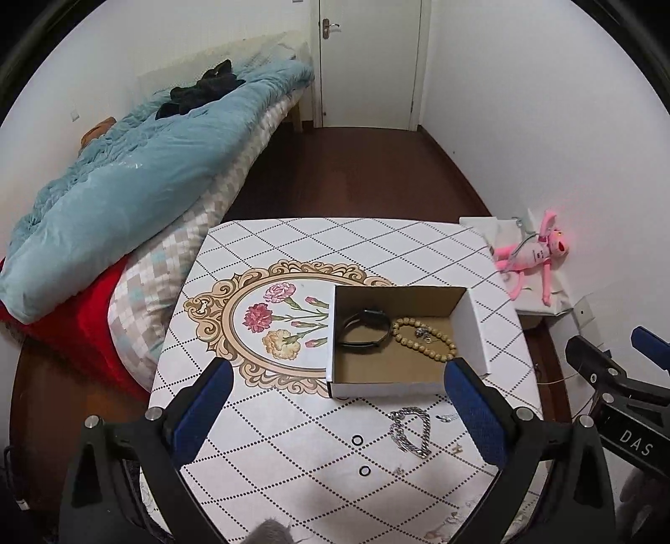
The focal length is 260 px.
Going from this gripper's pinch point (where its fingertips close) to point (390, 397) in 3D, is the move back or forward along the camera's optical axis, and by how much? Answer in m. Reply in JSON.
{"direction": "forward", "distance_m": 0.163}

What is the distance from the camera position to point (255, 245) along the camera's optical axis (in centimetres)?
45.4

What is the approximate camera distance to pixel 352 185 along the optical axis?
1369 mm

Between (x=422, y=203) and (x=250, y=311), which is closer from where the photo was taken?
(x=250, y=311)

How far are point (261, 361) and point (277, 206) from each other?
106.6cm

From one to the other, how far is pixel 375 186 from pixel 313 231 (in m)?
1.033

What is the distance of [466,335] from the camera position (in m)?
0.302

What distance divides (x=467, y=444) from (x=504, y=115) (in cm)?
130.1

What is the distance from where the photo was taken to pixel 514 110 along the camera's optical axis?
0.728m

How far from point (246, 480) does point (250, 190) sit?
1.412 meters

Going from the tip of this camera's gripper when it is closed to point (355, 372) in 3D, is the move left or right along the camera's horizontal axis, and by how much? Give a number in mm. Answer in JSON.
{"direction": "right", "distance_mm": 24}

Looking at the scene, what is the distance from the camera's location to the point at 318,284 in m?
0.400

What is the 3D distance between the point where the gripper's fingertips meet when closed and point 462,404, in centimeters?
6.8

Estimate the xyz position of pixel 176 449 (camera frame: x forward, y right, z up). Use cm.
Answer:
(5.6, -5.0, -5.2)

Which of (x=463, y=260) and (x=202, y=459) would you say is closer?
(x=202, y=459)

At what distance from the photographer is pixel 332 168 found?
1489mm

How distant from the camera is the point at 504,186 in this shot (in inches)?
37.77

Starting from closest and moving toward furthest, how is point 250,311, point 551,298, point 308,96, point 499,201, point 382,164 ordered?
point 250,311
point 551,298
point 499,201
point 382,164
point 308,96

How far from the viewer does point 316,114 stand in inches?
75.14

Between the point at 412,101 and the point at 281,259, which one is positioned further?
the point at 412,101

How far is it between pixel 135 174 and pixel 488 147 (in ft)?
4.766

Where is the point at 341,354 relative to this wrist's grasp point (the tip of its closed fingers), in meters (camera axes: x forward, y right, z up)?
(0.198, 0.007, -0.057)

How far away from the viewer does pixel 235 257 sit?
435 mm

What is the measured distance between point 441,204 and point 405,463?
1.329m

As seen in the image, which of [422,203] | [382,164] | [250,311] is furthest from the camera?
[382,164]

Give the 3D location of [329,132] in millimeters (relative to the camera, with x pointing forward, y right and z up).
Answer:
(1929, -64, 1306)

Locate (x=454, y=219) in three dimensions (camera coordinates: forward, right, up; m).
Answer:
(1.215, 0.618, 0.337)
